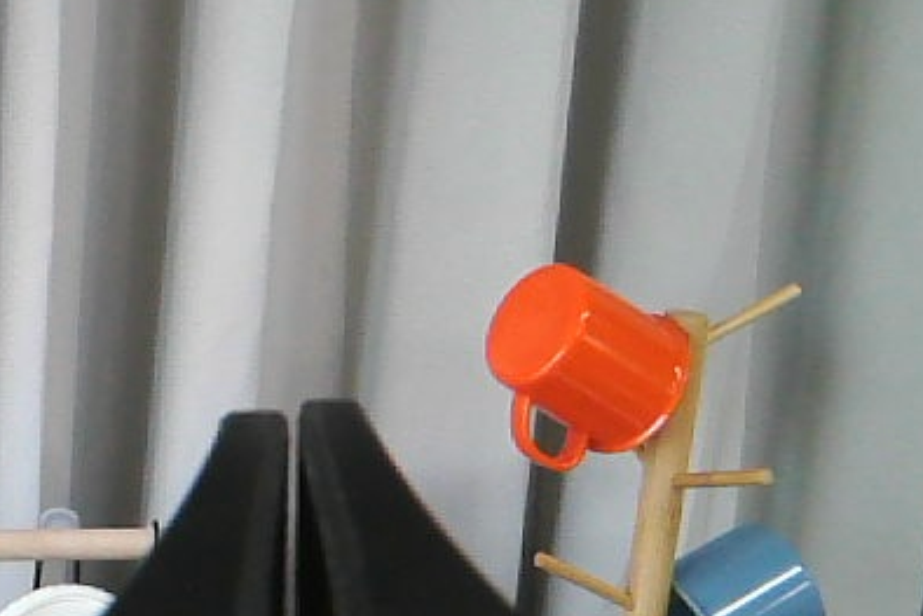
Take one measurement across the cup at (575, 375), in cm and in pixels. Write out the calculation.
Real size ≈ 8.7 cm
Edges: (491, 332), (664, 421)
Size in the image = sqrt((664 - 491)^2 + (421 - 332)^2) = 195 px
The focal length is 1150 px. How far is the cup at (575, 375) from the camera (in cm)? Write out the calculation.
Distance from the camera = focal length * real size / size in the image = 1150 * 8.7 / 195 = 51.3 cm
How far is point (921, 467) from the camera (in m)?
0.787
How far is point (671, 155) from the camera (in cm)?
70.8
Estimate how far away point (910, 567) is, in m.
0.803
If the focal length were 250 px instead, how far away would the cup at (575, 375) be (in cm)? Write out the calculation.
Distance from the camera = focal length * real size / size in the image = 250 * 8.7 / 195 = 11.2 cm
